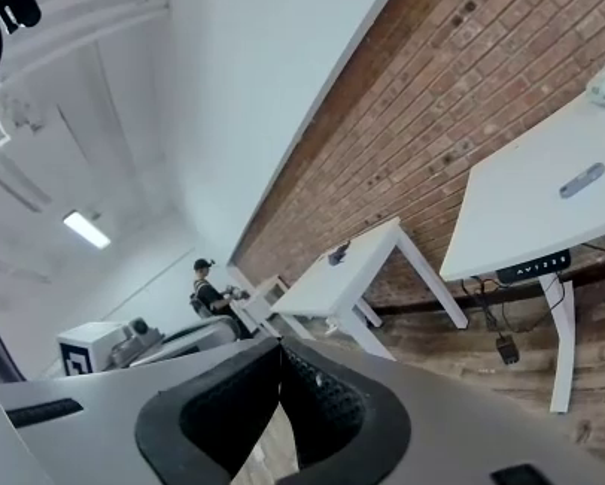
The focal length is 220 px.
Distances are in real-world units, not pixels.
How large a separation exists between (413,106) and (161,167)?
3.356 meters

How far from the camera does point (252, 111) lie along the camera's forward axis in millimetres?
1153

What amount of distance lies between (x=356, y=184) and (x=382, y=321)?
45.21 inches

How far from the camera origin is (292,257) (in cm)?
231.0

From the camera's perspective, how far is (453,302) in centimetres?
107.6

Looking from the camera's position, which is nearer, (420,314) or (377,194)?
(377,194)

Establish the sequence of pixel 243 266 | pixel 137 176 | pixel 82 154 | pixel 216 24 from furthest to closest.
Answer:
pixel 243 266
pixel 137 176
pixel 82 154
pixel 216 24

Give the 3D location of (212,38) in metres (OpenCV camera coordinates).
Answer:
(-0.488, -1.168, 0.932)

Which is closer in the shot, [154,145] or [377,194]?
[377,194]

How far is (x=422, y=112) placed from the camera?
0.757 metres

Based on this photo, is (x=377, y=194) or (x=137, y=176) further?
(x=137, y=176)

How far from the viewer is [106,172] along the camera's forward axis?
2107 millimetres

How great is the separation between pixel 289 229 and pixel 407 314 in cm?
117.8

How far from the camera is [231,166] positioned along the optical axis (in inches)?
66.55

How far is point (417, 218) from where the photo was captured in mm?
1085

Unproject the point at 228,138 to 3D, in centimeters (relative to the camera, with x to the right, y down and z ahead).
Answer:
(-52.9, -76.3, 147.9)

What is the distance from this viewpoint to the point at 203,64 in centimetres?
112.2

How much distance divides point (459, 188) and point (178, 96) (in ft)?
6.957

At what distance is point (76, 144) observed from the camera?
125.0cm

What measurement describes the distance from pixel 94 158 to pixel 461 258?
3.152m

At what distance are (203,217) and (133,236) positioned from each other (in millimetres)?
1823

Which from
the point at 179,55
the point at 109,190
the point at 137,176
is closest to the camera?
the point at 179,55

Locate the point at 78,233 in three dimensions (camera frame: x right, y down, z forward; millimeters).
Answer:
(-2904, -77, 2111)
